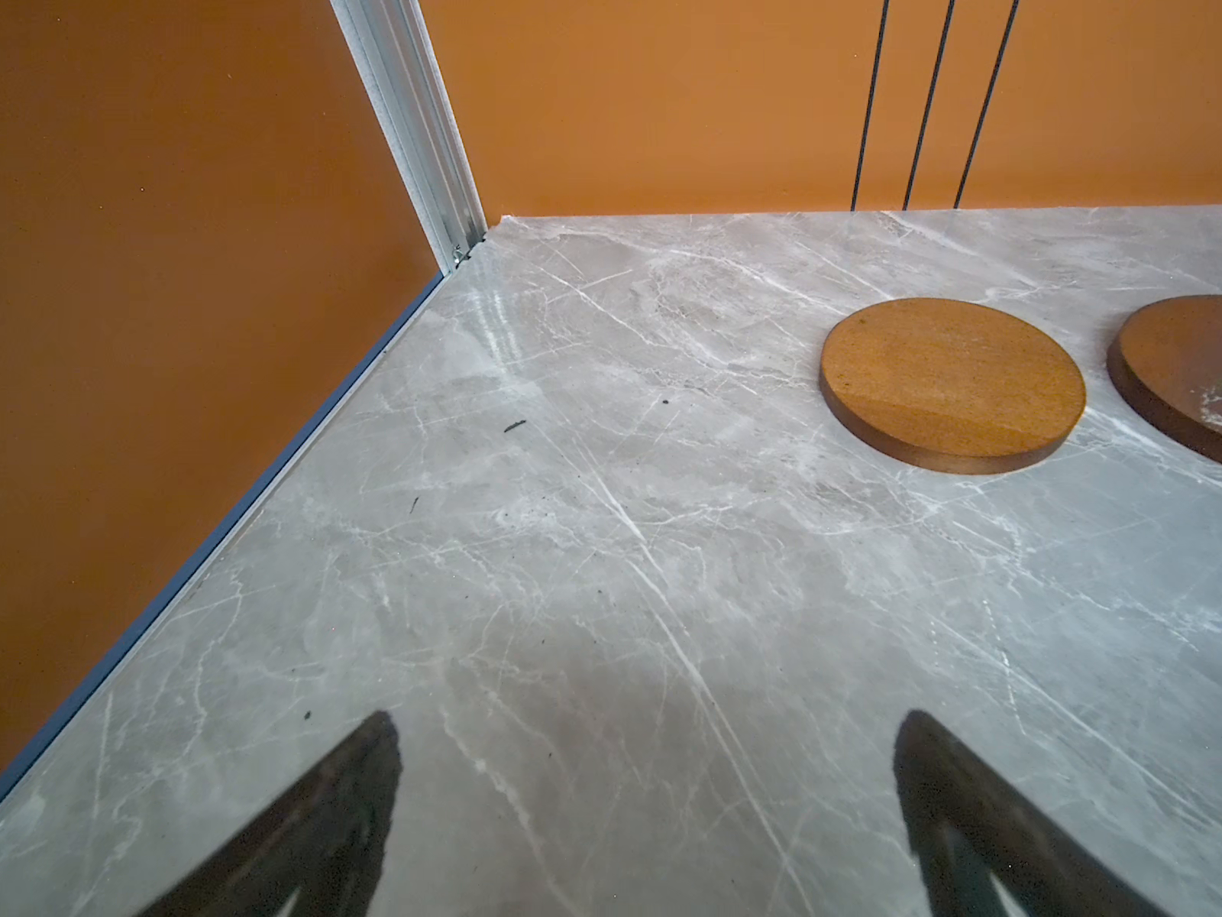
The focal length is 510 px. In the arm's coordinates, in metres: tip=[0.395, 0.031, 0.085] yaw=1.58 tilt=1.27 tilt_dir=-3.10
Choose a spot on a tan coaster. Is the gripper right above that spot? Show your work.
Tan coaster: at (949, 383)
Going straight down, the gripper lands at: (668, 840)
Gap right in the picture ≈ 0.135 m
Gap up in the picture ≈ 0.154 m
Picture right, in the arm's axes = (cos(yaw), sin(yaw)) = (cos(1.58), sin(1.58)) = (-0.009, 1.000)
Picture up, in the arm's axes = (-sin(yaw), cos(yaw)) = (-1.000, -0.009)
Move = gap right · picture right + gap up · picture up = 0.135 · (-0.009, 1.000) + 0.154 · (-1.000, -0.009) = (-0.155, 0.134) m
Goal = tip + move = (0.395, 0.031) + (-0.155, 0.134) = (0.240, 0.165) m
Length of the move = √((-0.155)² + 0.134²) = 0.205 m
Lined up (within 0.02 m)? 0.205 ≥ 0.02, so no
